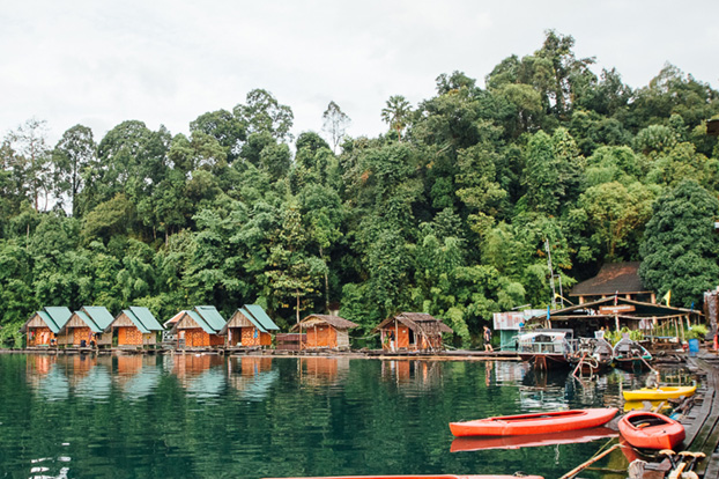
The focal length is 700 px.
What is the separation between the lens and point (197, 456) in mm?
15653

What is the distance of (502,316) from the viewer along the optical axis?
43.3 metres

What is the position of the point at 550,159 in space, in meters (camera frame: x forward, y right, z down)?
(51.96, 13.82, -5.92)

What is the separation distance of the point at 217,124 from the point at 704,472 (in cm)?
7007

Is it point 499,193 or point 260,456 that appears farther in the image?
point 499,193

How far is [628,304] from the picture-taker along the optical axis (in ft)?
105

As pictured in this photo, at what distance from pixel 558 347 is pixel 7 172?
5538 centimetres

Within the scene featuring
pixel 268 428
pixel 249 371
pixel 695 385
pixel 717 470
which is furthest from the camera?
pixel 249 371

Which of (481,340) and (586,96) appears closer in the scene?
(481,340)

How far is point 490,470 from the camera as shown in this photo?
14.5 metres

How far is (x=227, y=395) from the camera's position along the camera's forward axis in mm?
26751

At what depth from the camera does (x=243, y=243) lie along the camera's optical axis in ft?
181

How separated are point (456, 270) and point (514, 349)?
7.13 meters

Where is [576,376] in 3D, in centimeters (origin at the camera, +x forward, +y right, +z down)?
(3123, 923, 582)

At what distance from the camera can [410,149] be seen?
173ft

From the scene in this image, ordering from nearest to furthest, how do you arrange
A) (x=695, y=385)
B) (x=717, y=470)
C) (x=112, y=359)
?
(x=717, y=470) → (x=695, y=385) → (x=112, y=359)

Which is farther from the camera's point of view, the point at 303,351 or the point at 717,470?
the point at 303,351

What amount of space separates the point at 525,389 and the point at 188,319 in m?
30.4

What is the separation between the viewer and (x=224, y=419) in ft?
68.2

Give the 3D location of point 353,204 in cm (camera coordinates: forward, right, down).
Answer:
(5898, -62, -302)

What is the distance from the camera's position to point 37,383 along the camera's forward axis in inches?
1223

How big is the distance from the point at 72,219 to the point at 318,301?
2548 cm

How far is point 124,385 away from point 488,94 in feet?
128
